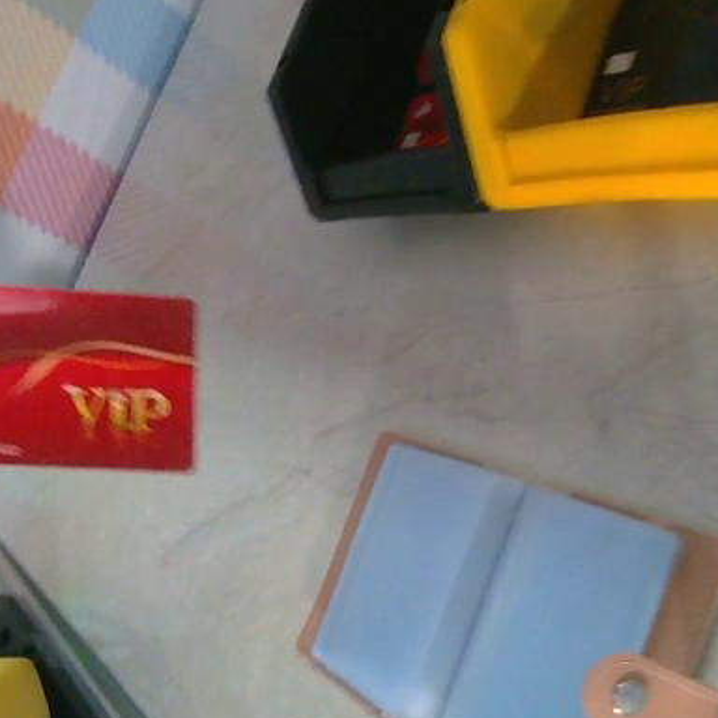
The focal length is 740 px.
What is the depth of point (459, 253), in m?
0.34
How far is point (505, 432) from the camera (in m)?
0.29
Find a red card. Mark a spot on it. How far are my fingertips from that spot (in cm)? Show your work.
Where the fingertips would meet: pixel (406, 694), depth ≈ 9.3 cm
Red card: pixel (86, 382), depth ≈ 21.4 cm
Ahead = object depth − fingertip depth = 21.4 − 9.3 = 12.1 cm
Right of the fingertips ≈ -9.2 cm
Down from the fingertips ≈ -4.5 cm
Total distance = √(ahead² + right² + down²) = √(12.1² + (-9.2)² + (-4.5)²) = 15.9 cm
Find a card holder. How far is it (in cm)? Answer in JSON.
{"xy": [651, 713], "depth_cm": 18.6}
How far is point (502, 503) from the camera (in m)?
0.26
